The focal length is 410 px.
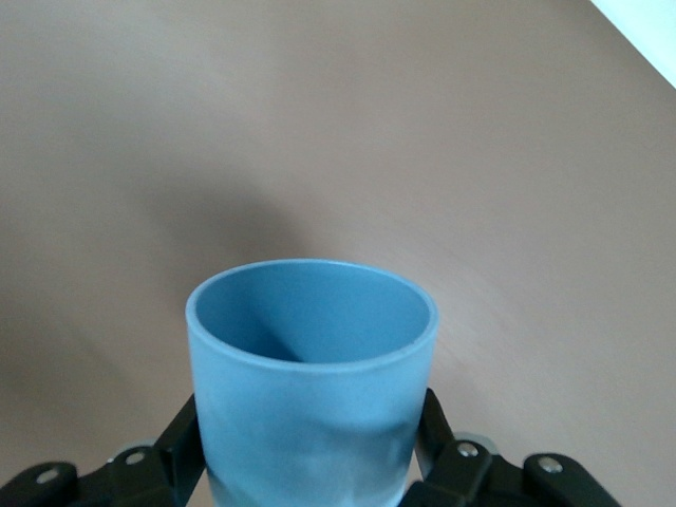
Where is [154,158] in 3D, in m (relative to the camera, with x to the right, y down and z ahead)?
(-0.142, -0.074, 0.311)

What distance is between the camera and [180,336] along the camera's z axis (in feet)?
1.035

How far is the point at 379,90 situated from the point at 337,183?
3.07 inches

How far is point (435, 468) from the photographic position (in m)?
0.102

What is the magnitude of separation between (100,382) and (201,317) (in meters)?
0.249

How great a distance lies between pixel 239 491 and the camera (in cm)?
11.5

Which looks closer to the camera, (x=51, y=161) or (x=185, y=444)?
(x=185, y=444)

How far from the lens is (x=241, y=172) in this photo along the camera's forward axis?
313 millimetres

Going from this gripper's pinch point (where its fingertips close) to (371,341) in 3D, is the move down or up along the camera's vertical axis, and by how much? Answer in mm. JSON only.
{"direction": "up", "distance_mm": 25}

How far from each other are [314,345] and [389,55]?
0.793 feet

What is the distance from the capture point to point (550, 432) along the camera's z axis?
325 millimetres

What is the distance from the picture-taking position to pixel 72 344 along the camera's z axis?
0.315m

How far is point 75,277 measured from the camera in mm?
314

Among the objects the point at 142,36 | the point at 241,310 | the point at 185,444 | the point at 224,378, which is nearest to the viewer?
the point at 224,378

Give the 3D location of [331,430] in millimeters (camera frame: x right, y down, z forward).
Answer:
(-2, 44, 103)

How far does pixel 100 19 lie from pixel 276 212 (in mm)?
198

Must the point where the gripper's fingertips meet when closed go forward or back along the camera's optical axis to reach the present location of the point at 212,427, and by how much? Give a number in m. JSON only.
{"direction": "back", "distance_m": 0.050}

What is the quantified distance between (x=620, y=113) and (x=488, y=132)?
103 mm

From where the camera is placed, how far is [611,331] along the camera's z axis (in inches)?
12.70

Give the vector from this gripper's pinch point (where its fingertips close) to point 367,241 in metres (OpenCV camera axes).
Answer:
(0.031, -0.070, 0.153)

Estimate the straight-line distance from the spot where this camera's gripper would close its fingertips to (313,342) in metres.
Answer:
0.024

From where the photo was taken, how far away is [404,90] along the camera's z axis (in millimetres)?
312

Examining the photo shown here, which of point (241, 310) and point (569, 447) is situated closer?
point (241, 310)

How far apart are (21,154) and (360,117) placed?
261 millimetres

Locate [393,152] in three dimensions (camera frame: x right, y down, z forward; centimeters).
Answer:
(4.1, -7.9, 31.4)

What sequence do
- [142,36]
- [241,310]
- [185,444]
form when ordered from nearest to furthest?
[185,444] → [241,310] → [142,36]

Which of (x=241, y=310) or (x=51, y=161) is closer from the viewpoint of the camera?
(x=241, y=310)
